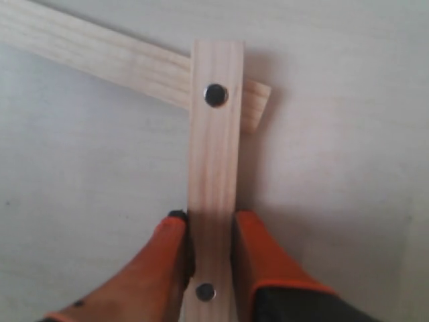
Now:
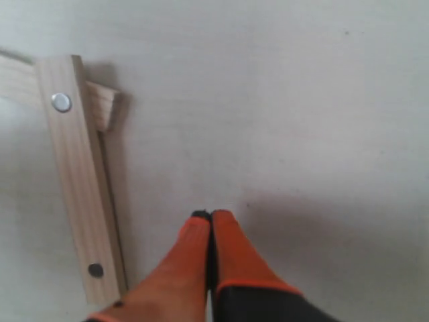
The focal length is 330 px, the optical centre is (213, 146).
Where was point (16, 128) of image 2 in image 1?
[131, 122]
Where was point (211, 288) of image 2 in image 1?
on the gripper
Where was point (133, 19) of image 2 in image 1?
[298, 3]
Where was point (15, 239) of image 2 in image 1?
[112, 255]
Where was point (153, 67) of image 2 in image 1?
[316, 61]
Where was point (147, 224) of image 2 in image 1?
[285, 243]
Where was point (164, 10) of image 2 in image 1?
out of view
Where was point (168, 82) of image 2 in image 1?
[332, 80]
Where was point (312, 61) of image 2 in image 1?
out of view
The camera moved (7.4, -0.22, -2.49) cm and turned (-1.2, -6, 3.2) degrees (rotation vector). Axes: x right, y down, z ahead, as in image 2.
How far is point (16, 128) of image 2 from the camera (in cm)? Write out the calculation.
In image 1: (131, 122)
Lens distortion: small
With the camera's turn undone = (131, 122) rotated by (1.2, 6, -3.2) degrees = (165, 119)
Parallax in x = 165 - 16 = 149 px
Pixels from centre = 165 - 213 = -48 px
Depth = (focal length × move right - pixels from centre × move ahead) / parallax = (330 × 7.4 - (-48) × (-2.49)) / 149 = (2442 - 119.52) / 149 = 2322.48 / 149 = 15.6 cm
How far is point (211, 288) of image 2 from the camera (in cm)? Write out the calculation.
In image 1: it moves with the camera, so can't triangulate
Depth by eye ≈ 10.4 cm
